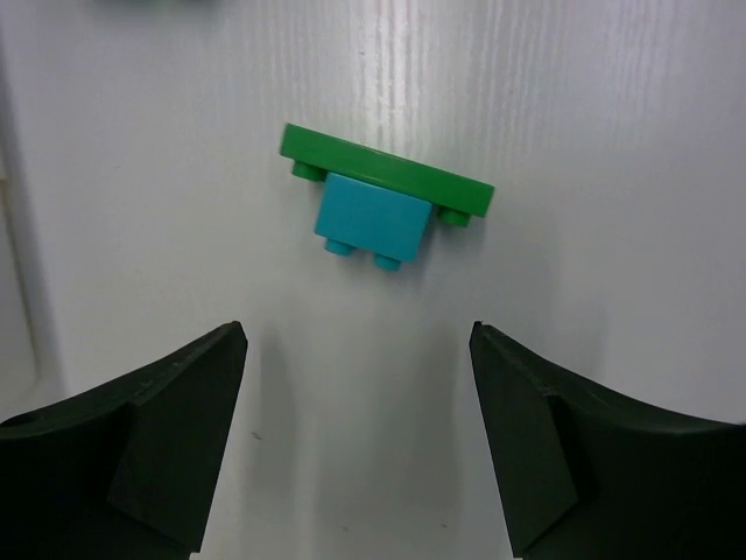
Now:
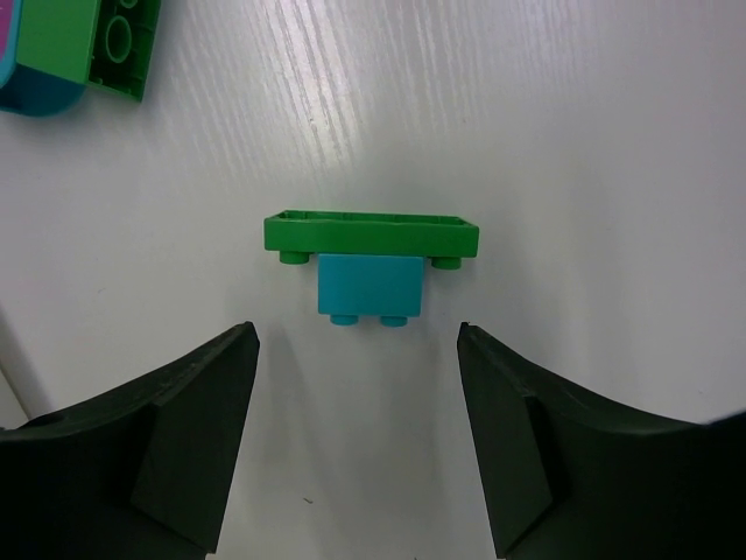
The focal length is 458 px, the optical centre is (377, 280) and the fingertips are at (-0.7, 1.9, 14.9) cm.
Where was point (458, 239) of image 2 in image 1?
[470, 193]
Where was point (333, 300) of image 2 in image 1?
[332, 223]
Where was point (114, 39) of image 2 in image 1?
out of view
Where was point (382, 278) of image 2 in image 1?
[385, 213]
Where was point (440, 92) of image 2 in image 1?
[495, 58]
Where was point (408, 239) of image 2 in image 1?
[419, 179]
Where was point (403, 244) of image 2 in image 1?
[413, 183]
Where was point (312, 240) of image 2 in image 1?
[327, 155]
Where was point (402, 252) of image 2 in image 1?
[411, 192]
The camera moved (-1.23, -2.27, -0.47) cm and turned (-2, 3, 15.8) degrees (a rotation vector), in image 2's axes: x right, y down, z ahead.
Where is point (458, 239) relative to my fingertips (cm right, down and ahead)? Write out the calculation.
In image 1: (470, 193)
Lens distortion: small
Corrected for the turn = (470, 193) rotated by (2, -3, -15.8) degrees = (417, 158)
Shift in y = 158 − 239 = -81 px
Pixels from centre = 158 − 280 = -122 px
Depth = (focal length × move down − pixels from centre × move ahead) / shift = (458 × (-2.27) − (-122) × (-0.47)) / (-81) = (-1039.66 − 57.34) / (-81) = -1097 / (-81) = 13.5 cm
Right of the camera = (x − centre x) × depth / focal length = (458 − 377) × 13.5 / 458 = 2.4 cm
Down from the camera = (y − centre y) × depth / focal length = (239 − 280) × 13.5 / 458 = -1.2 cm
From the fingertips = (right, down, depth) − fingertips = (2.4, -1.2, 13.5) − (-0.7, 1.9, 14.9) = (3.1, -3.1, -1.4) cm
Between the fingers? no
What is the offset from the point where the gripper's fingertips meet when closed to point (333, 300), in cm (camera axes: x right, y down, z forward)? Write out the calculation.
In image 1: (332, 223)
Lens distortion: small
Corrected for the turn = (332, 223) rotated by (2, -3, -15.8) degrees = (291, 224)
Shift in y = 224 − 300 = -76 px
Pixels from centre = 224 − 280 = -56 px
Depth = (focal length × move down − pixels from centre × move ahead) / shift = (458 × (-2.27) − (-56) × (-0.47)) / (-76) = (-1039.66 − 26.32) / (-76) = -1065.98 / (-76) = 14.0 cm
Right of the camera = (x − centre x) × depth / focal length = (333 − 377) × 14.0 / 458 = -1.3 cm
Down from the camera = (y − centre y) × depth / focal length = (300 − 280) × 14.0 / 458 = 0.6 cm
From the fingertips = (right, down, depth) − fingertips = (-1.3, 0.6, 14.0) − (-0.7, 1.9, 14.9) = (-0.6, -1.3, -0.9) cm
Between the fingers? maybe
